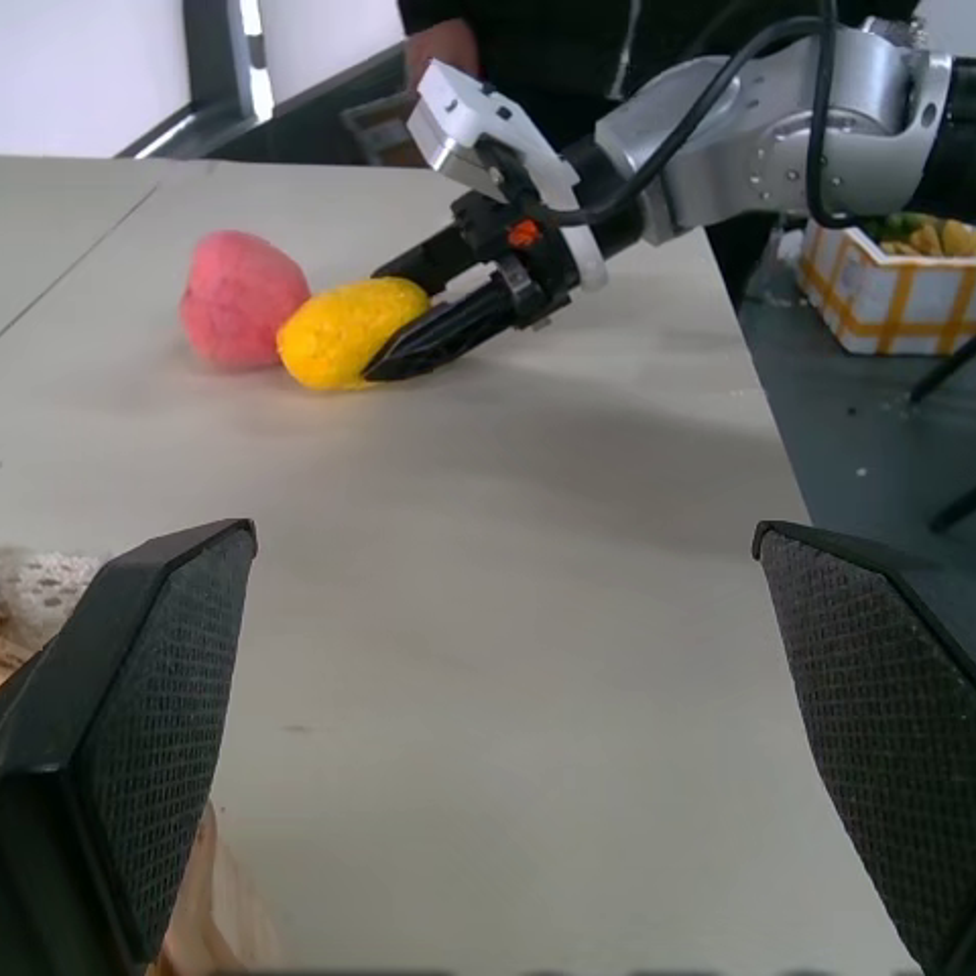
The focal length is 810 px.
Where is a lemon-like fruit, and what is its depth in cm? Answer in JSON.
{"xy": [336, 334], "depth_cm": 34.8}
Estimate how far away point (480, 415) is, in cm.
36.1
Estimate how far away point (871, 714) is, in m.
0.08
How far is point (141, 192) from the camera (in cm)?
58.6
